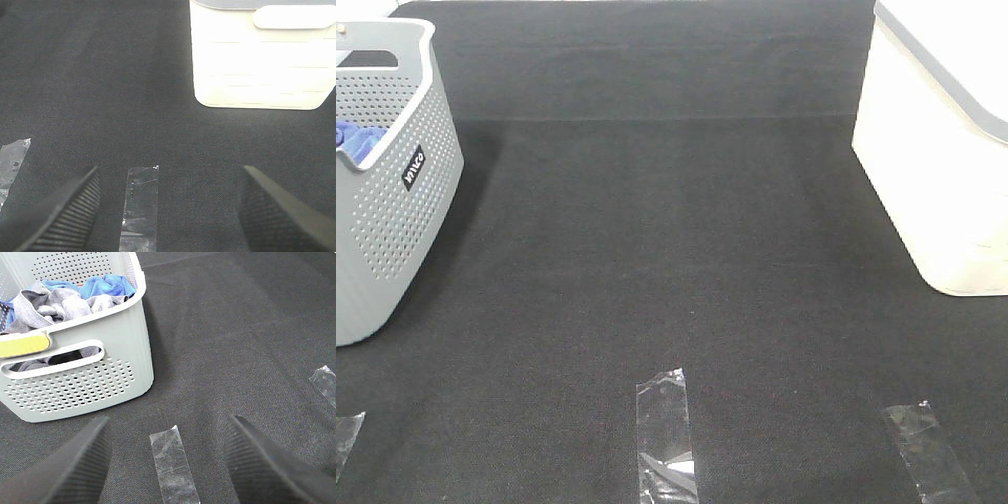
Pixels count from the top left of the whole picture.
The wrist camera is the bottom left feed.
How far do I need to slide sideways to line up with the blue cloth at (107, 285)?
108 mm left.
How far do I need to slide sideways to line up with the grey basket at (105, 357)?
77 mm left.
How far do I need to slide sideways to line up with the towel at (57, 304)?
177 mm left.
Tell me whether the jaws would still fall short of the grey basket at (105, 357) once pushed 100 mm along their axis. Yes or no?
Yes.
